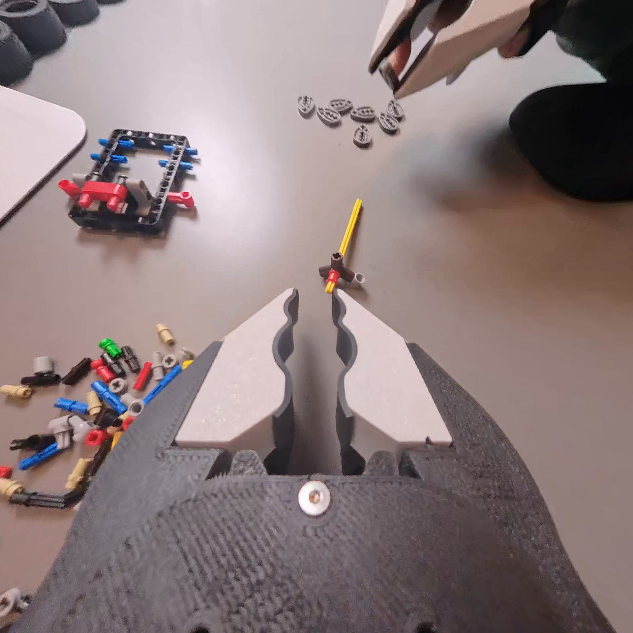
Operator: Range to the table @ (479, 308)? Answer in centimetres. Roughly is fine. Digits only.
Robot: 18
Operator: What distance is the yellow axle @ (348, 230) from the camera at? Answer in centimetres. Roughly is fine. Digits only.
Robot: 19
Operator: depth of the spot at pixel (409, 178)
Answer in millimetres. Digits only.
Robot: 219
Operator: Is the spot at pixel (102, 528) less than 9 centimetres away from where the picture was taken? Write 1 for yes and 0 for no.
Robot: 1
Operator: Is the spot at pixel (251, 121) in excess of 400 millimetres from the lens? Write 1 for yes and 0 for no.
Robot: 0
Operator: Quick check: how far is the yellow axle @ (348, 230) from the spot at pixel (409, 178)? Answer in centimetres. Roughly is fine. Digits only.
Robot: 8
